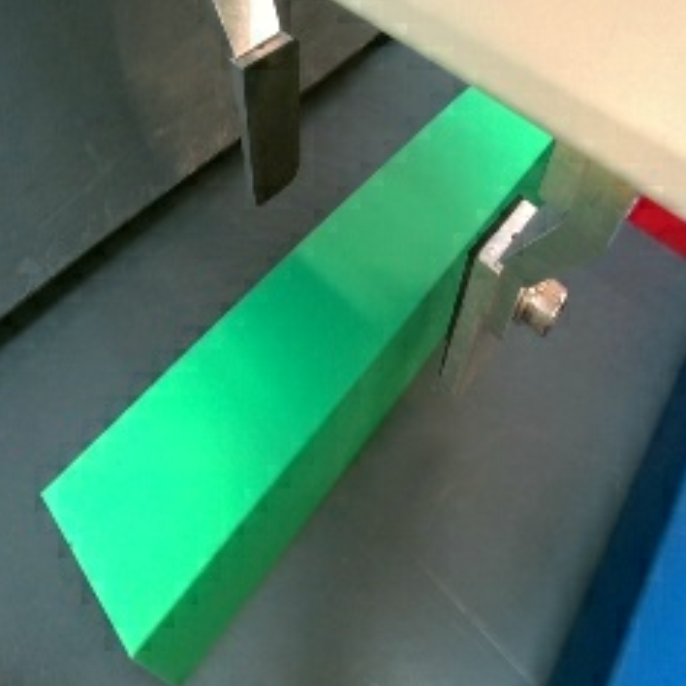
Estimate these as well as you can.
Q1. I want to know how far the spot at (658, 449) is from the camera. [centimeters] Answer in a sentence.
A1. The camera is separated from the spot at (658, 449) by 14 cm.

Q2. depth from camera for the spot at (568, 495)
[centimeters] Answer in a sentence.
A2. Along the camera's viewing axis, the spot at (568, 495) is 14 cm out.

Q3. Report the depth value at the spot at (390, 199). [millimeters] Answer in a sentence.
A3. In this image, the depth of the spot at (390, 199) is roughly 147 mm.

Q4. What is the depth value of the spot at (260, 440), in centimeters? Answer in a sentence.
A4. The spot at (260, 440) appears at a camera distance of 11 cm.

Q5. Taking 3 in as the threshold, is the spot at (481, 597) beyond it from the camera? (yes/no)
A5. yes

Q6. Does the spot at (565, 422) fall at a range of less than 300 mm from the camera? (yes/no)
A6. yes

